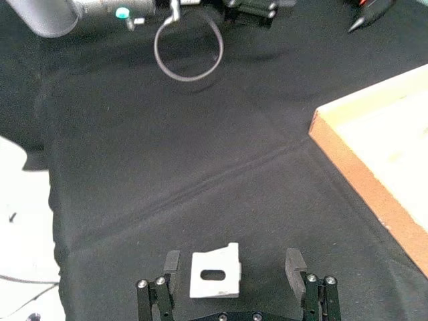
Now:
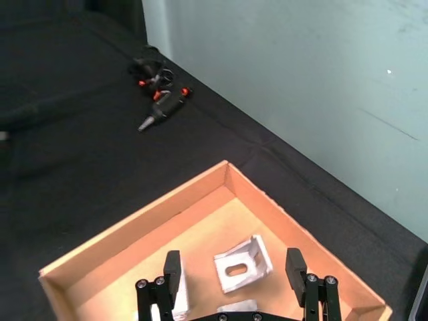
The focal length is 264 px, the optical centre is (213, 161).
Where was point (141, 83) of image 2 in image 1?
out of view
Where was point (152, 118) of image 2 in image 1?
[362, 20]
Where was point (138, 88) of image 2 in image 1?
out of view
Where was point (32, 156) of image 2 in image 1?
[259, 45]
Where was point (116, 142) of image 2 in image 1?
[326, 40]
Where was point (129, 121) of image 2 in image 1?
[334, 24]
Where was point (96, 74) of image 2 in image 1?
out of view
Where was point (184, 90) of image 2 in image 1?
out of view
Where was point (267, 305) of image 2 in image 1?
out of view
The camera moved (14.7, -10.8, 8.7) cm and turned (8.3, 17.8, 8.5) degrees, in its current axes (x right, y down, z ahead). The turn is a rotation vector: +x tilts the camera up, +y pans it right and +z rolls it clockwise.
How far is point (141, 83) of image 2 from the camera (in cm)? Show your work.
Same point in image 1: out of view, so can't triangulate
Depth: about 40.1 cm
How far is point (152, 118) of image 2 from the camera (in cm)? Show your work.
Same point in image 1: (362, 20)
Lens distortion: small
Without the rotation = (362, 20) rotated by (-8.3, -17.8, -8.5) degrees = (246, 66)
Parallax in x = 246 - 152 = 94 px
Pixels from centre = 246 - 213 = 33 px
Depth = (focal length * move right - pixels from centre * move ahead) / parallax = (264 * 14.7 - 33 * 8.7) / 94 = (3880.8 - 287.1) / 94 = 3593.7 / 94 = 38.2 cm
